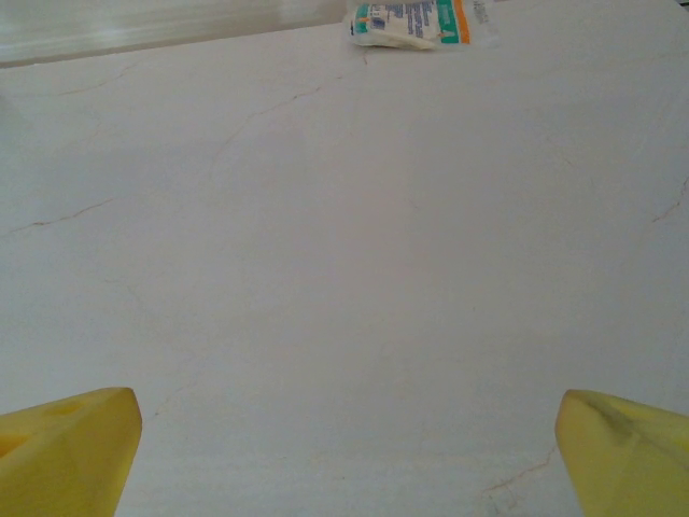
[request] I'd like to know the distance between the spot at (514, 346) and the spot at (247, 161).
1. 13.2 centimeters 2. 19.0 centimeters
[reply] 2
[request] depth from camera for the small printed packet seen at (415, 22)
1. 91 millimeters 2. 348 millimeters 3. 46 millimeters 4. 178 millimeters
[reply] 2
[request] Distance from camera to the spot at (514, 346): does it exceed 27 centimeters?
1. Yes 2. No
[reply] 2
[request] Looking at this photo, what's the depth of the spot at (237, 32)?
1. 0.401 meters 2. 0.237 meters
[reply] 1
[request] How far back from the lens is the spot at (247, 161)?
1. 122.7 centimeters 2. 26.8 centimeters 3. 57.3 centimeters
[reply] 2
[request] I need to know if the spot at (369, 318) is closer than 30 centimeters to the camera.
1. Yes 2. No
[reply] 1
